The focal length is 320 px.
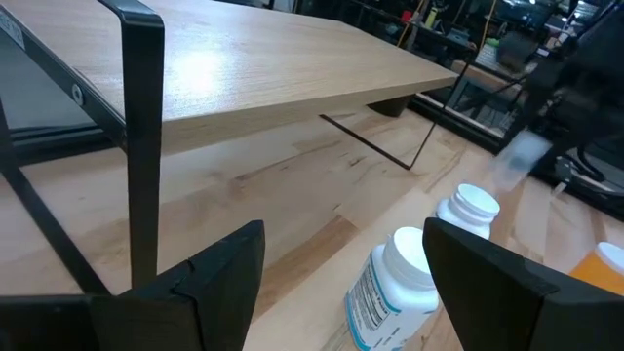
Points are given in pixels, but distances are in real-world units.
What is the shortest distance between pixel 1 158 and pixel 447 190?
49.2 centimetres

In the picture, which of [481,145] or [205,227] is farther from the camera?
[481,145]

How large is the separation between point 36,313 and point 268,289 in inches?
8.41

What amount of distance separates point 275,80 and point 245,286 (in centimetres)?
11.8

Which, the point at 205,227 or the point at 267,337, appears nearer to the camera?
the point at 267,337

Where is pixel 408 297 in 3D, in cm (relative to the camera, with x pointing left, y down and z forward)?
(-5.6, 7.1, 18.9)

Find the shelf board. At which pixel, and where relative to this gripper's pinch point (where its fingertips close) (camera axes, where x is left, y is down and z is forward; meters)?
[244, 68], offset (0.048, -0.078, 0.060)

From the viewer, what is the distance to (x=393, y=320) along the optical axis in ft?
0.647

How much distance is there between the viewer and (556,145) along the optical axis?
31.3 cm

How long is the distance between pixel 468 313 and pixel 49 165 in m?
0.335

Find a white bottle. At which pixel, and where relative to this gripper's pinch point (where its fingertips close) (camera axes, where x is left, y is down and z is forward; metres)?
(390,287), offset (-0.036, 0.047, 0.084)

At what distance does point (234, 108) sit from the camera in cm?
12.6

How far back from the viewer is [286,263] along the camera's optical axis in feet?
0.864

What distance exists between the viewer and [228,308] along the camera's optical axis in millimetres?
75

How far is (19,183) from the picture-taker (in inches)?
9.72

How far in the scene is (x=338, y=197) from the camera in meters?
0.362

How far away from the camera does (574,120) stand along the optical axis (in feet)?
0.987

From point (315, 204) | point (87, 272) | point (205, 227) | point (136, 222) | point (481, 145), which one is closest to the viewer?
point (136, 222)

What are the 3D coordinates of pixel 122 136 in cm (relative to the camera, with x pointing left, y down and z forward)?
(6.2, -1.4, 10.1)
